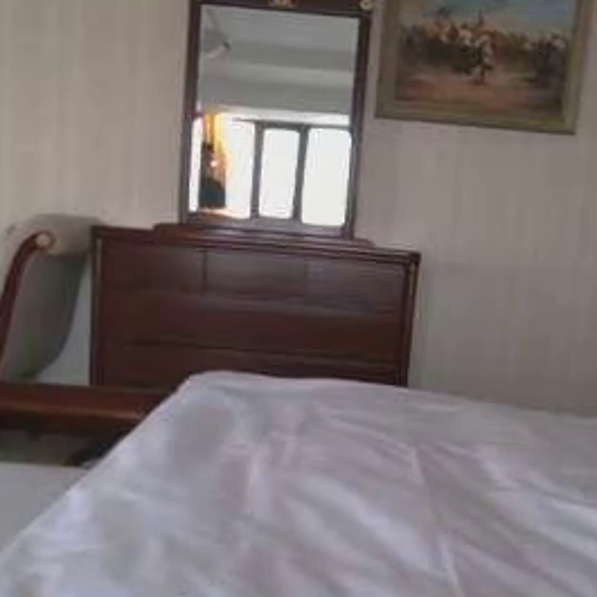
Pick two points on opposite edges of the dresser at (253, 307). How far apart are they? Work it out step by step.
Actual span ~ 113.5 cm
Edge pixels: (93, 307), (413, 307)
Apparent span = 413 - 93 = 320 px
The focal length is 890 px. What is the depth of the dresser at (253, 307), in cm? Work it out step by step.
Distance from the camera = focal length * actual span / apparent span = 890 * 113.5 / 320 = 315.7 cm
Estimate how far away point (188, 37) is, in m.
3.356
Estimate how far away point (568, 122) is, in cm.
350.2
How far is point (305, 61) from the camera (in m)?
3.400
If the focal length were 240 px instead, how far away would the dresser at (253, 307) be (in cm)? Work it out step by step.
Distance from the camera = focal length * actual span / apparent span = 240 * 113.5 / 320 = 85.1 cm
